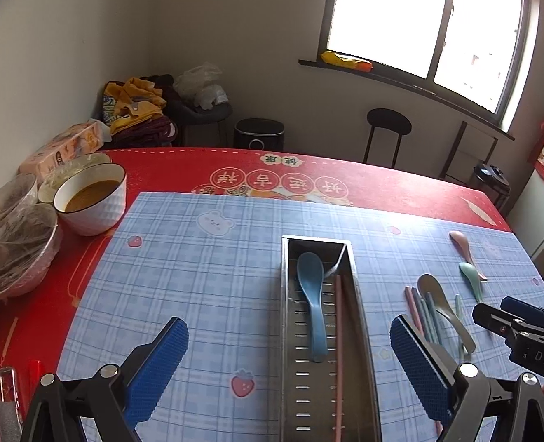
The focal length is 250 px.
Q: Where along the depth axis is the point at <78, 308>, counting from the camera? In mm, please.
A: 258
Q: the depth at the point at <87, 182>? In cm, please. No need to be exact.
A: 40
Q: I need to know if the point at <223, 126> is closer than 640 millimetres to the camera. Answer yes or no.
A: no
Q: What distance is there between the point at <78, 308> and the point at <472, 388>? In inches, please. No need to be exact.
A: 16
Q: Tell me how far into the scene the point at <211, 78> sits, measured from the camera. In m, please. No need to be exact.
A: 0.94
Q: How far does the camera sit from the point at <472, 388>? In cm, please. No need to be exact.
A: 5
